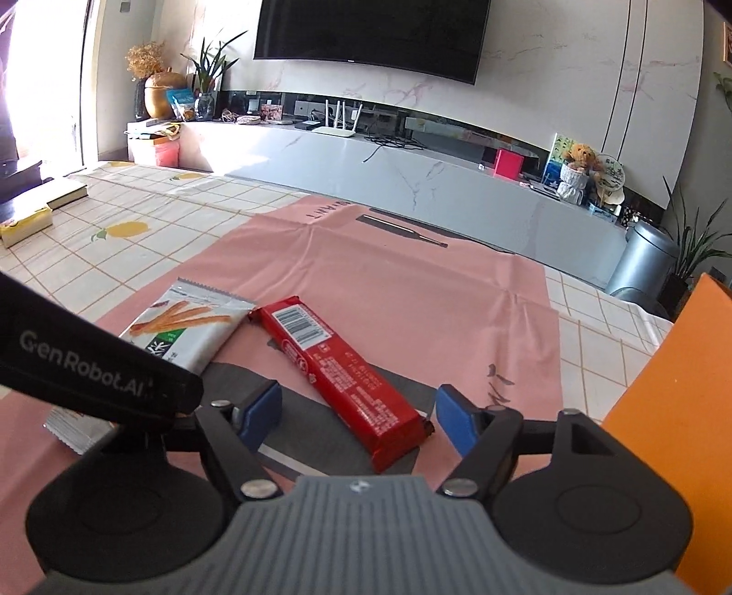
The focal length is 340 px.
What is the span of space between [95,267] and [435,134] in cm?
171.4

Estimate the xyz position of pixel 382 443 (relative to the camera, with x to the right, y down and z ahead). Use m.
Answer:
(0.010, 0.057, 0.138)

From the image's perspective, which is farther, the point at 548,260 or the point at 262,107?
the point at 262,107

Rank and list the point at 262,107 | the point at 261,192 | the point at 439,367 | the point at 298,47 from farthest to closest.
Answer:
1. the point at 262,107
2. the point at 298,47
3. the point at 261,192
4. the point at 439,367

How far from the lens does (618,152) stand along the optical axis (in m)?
1.197

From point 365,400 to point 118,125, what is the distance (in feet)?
9.381

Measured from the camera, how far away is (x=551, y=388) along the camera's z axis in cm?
19.4

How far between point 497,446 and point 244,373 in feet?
0.445

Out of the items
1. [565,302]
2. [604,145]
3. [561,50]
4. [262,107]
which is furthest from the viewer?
[262,107]

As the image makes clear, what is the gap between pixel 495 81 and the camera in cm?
126.8

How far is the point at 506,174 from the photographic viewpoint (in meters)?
1.405

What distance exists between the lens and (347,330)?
0.212 meters

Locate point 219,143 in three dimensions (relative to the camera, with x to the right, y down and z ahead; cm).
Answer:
(-79.1, -92.6, 166.1)

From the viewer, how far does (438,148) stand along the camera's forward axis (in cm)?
161.9

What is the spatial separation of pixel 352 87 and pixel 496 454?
6.171 feet

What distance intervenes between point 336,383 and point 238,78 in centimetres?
222.7

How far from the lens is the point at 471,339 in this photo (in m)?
0.222

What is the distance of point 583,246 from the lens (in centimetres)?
130.3

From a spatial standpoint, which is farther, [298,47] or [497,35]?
[298,47]

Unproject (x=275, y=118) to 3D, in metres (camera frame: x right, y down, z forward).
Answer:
(-0.484, -1.088, 1.717)

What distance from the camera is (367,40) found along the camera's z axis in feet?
4.208

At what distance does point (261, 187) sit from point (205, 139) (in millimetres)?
1692

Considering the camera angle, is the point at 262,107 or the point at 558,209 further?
the point at 262,107
